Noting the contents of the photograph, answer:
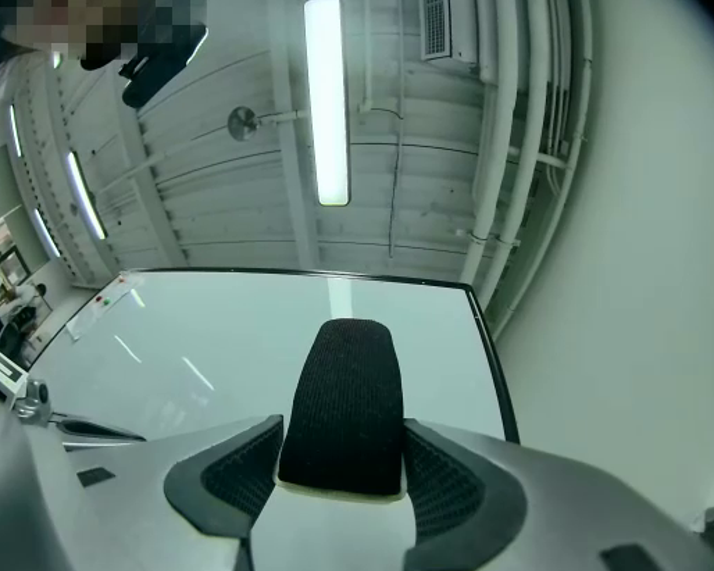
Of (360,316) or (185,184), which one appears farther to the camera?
(185,184)

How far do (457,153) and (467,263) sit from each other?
0.73 metres

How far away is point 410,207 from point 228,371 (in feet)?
5.06

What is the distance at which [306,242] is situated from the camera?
5.116 ft

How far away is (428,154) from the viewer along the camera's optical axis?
4.199ft

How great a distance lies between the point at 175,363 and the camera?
260 millimetres

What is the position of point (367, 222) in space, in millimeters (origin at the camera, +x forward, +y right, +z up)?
(1626, 83, 488)

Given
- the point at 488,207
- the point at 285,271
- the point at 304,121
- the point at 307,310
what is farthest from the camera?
the point at 304,121

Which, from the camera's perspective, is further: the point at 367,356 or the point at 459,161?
the point at 459,161

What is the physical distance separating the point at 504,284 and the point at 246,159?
230.2 centimetres

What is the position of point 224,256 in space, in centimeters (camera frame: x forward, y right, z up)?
(200.2, -139.9, 34.2)

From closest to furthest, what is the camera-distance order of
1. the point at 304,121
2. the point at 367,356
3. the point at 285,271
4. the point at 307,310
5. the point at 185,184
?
the point at 367,356 < the point at 307,310 < the point at 285,271 < the point at 304,121 < the point at 185,184

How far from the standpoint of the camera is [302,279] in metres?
0.46

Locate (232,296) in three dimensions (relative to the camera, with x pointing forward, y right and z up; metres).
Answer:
(0.409, -0.267, -0.019)

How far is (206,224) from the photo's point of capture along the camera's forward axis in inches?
70.76

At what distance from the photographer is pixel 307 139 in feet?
4.25

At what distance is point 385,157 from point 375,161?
7.1 centimetres

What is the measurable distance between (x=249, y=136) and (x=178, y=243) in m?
1.77

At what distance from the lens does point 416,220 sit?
155.1 cm

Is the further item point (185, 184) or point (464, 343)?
point (185, 184)

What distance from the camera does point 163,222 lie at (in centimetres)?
175.5

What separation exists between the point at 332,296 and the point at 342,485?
34.5 cm

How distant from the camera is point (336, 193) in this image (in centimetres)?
120.3
